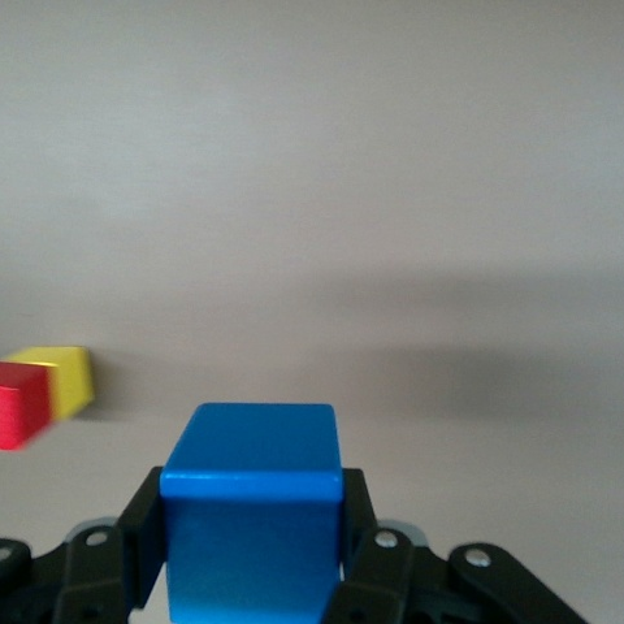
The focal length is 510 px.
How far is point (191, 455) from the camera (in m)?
0.144
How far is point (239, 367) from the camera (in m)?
0.424
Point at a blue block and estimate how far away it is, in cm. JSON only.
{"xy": [251, 507], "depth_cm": 13.5}
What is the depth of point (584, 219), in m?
0.376
